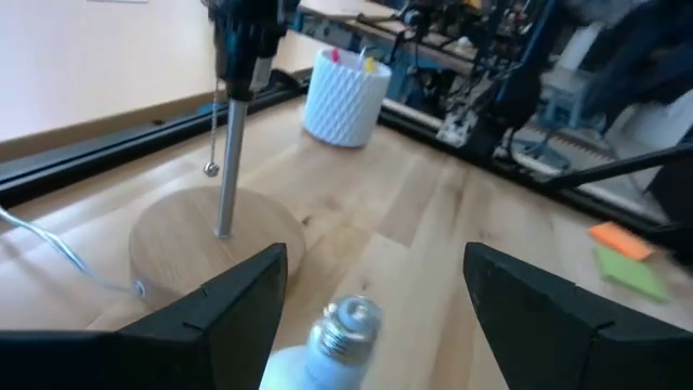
**Please estimate how far the point at (457, 142) lies from the point at (322, 265). Answer in centimeters.**
41.8 centimetres

**Please estimate how far the point at (348, 90) lies from the point at (507, 139). Answer in centimeters.**
32.6 centimetres

**Please estimate how far the point at (422, 150) lies from the point at (271, 185). Answer in centimeters.**
32.4 centimetres

**Pick the farther one: the point at (507, 139) or the point at (348, 90).**
The point at (507, 139)

